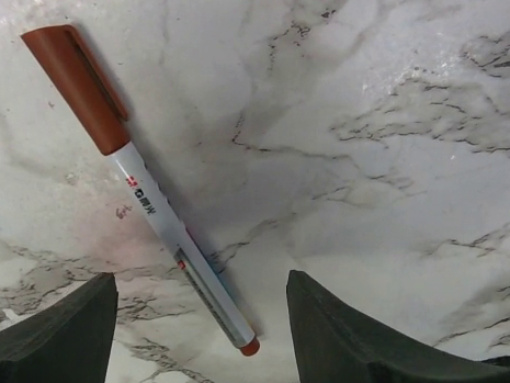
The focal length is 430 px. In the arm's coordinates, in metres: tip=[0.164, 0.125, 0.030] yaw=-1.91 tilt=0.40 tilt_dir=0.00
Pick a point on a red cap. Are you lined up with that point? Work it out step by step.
Red cap: pixel (87, 94)
Going straight down, the gripper lands at: (206, 264)
Gap right in the image ≈ -0.035 m
Gap up in the image ≈ 0.061 m
Image right, in the arm's axes = (cos(yaw), sin(yaw)) = (cos(-1.91), sin(-1.91)) = (-0.333, -0.943)
Image up, in the arm's axes = (-sin(yaw), cos(yaw)) = (0.943, -0.333)
Move = gap right × image right + gap up × image up = -0.035 × (-0.333, -0.943) + 0.061 × (0.943, -0.333) = (0.069, 0.013) m
New position = tip + move = (0.164, 0.125) + (0.069, 0.013) = (0.233, 0.138) m
Length of the move = √(0.069² + 0.013²) = 0.070 m
Lined up (within 0.02 m)? 0.070 ≥ 0.02, so no
